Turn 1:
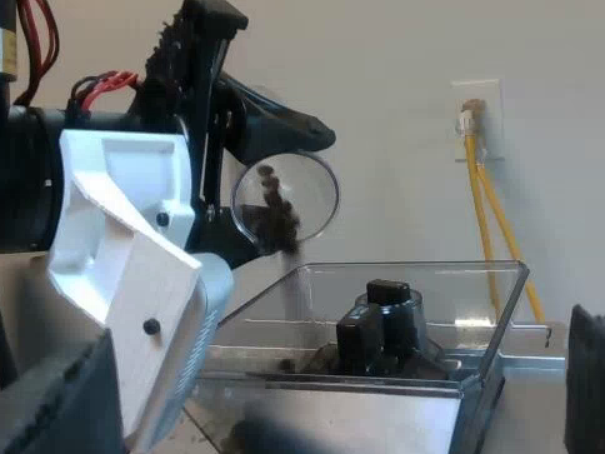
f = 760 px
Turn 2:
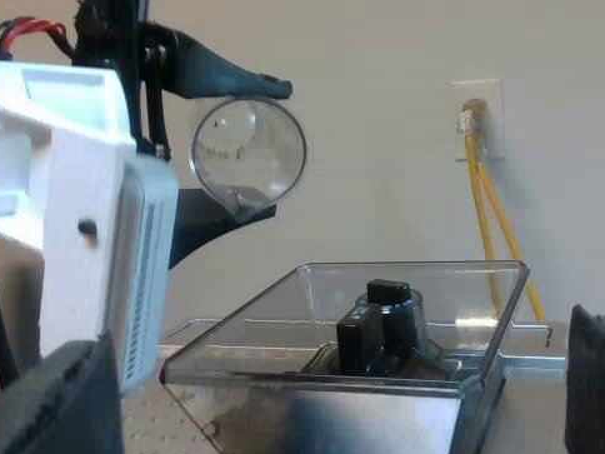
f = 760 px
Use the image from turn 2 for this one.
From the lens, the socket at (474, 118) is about 43.2 inches away.
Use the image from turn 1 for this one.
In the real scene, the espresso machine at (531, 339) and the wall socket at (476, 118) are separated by 28.8 inches, point to point.
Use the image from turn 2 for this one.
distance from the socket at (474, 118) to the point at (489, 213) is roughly 5.7 inches
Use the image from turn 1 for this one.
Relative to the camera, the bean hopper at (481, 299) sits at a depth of 15.6 inches.
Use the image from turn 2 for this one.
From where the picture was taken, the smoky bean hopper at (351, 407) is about 11.8 inches away.
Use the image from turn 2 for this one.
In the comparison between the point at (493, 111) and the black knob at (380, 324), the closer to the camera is the black knob at (380, 324).
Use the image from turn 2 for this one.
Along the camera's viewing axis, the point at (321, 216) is 49.3 inches out.
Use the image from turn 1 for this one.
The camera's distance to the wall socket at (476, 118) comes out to 43.9 inches.
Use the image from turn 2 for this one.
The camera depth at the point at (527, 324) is 17.9 inches.
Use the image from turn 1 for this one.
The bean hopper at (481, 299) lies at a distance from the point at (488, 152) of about 30.2 inches.
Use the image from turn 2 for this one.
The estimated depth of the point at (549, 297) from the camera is 44.7 inches.
